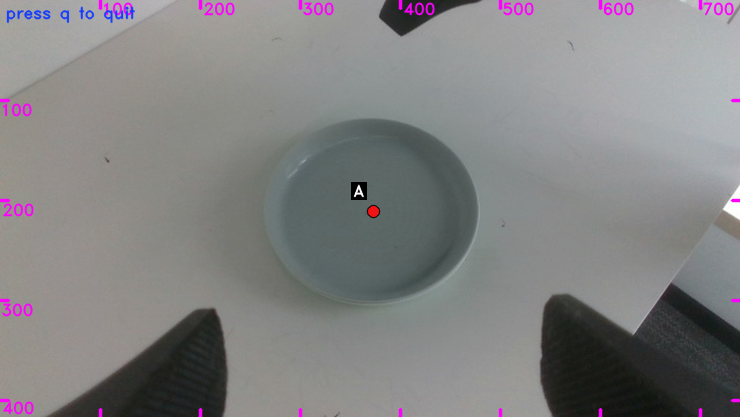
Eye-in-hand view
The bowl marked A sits 368 millimeters from the gripper's fingertips.
